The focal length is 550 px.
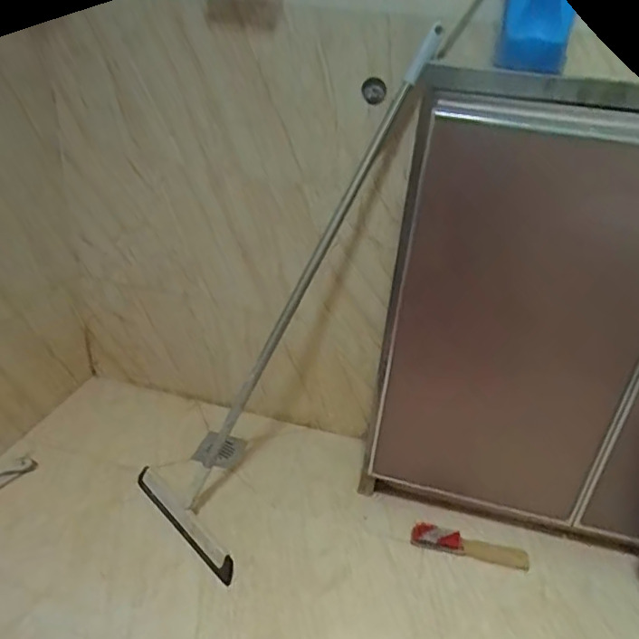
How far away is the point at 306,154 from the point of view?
100.2 centimetres

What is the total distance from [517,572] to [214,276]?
820mm

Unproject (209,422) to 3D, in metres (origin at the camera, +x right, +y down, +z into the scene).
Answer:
(-0.252, 0.235, 1.254)

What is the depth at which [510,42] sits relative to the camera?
700 mm

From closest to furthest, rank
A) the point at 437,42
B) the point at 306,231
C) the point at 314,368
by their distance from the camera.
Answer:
the point at 437,42 < the point at 306,231 < the point at 314,368

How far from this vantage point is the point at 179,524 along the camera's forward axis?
3.238ft

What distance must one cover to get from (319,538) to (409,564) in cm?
16.7

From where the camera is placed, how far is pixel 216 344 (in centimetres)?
127.2

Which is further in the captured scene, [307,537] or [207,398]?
[207,398]

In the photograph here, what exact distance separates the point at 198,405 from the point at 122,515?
0.34m

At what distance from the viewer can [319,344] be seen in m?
1.19

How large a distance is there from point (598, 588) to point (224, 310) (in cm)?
89.5

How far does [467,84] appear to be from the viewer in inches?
28.79

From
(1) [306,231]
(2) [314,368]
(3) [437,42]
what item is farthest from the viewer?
(2) [314,368]

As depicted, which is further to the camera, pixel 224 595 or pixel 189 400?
pixel 189 400

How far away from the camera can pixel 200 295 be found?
1.23m

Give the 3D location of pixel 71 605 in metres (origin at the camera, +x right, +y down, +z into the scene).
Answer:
(-0.397, 0.460, 0.878)

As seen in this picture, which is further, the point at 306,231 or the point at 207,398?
the point at 207,398

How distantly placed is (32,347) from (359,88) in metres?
0.86

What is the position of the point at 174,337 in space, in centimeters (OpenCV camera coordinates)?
(-34.9, 4.2, 131.6)

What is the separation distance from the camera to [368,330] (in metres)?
1.17

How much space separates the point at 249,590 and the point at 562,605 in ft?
1.71

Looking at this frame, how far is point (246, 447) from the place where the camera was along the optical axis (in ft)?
3.94
